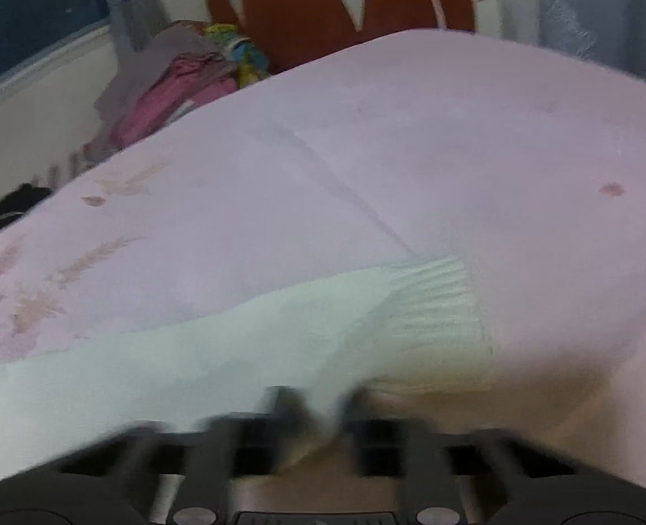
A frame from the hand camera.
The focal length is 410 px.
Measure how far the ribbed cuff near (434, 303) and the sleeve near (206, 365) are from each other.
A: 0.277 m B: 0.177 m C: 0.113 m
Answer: C: 0.113 m
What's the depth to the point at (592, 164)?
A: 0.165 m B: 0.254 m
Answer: B: 0.254 m
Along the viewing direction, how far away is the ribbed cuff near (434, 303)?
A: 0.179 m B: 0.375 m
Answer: A: 0.179 m
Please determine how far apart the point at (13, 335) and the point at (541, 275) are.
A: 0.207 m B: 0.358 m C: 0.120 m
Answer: B: 0.358 m
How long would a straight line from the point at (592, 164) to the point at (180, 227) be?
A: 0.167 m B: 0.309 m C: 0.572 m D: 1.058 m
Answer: B: 0.309 m
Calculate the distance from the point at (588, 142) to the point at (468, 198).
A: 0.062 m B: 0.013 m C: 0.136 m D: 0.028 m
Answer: C: 0.136 m
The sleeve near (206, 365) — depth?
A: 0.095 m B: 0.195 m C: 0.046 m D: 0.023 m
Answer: B: 0.195 m
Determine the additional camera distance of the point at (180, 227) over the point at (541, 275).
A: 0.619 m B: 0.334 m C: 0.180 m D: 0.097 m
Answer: D: 0.097 m
